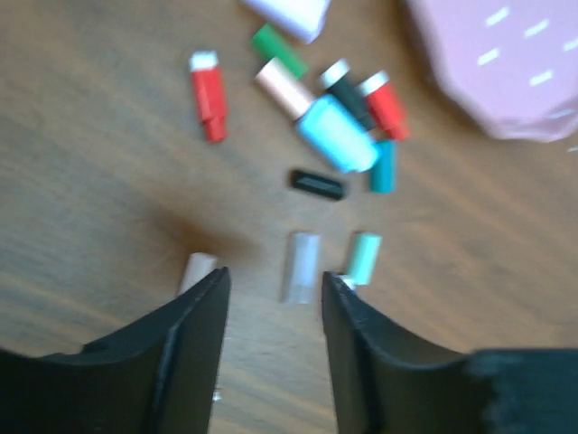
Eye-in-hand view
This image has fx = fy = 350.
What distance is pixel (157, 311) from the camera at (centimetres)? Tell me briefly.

About 10 centimeters from the camera.

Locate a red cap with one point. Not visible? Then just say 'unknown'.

(209, 95)

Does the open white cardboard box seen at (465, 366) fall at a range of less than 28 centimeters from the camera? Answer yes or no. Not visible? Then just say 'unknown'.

unknown

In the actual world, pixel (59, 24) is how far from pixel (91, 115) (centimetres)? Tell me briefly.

Roughly 4 centimeters.

